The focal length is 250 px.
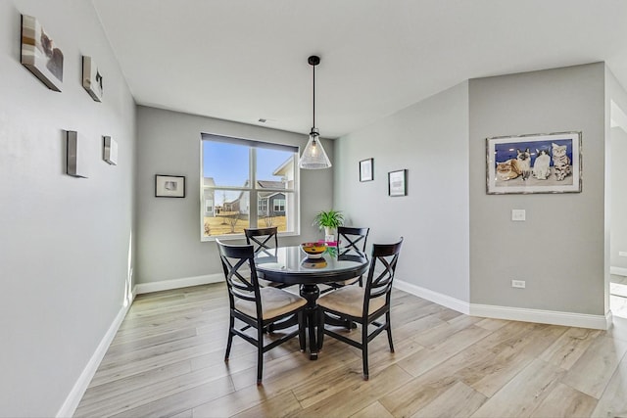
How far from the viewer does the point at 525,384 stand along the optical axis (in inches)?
68.8

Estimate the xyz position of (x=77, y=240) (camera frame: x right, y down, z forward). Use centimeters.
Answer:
(-147, 20, 158)

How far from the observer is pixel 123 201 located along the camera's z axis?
2.79 metres

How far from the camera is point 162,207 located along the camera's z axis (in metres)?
3.71

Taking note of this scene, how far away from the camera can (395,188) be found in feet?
12.5

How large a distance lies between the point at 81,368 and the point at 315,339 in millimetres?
1630

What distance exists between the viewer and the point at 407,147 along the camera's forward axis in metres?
3.65

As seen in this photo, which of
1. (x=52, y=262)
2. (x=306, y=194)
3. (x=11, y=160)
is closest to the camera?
(x=11, y=160)

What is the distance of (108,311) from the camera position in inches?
87.2

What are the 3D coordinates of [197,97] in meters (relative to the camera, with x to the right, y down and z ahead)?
(-1.50, -1.44, 3.27)

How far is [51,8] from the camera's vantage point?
1.29 meters

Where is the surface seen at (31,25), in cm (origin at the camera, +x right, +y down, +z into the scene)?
(-117, -76, 105)

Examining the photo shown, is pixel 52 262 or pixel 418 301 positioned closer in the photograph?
pixel 52 262

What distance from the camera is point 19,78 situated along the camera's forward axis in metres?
1.03

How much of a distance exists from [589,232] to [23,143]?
4.23 m

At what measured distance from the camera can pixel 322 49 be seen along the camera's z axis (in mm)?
2275

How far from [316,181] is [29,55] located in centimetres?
422

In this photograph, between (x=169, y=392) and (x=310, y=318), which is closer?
(x=169, y=392)

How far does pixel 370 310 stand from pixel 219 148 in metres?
3.51

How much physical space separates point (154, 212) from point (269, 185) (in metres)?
1.87

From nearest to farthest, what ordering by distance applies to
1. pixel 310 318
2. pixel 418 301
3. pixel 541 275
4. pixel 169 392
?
pixel 169 392 < pixel 310 318 < pixel 541 275 < pixel 418 301

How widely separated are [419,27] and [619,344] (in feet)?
10.5
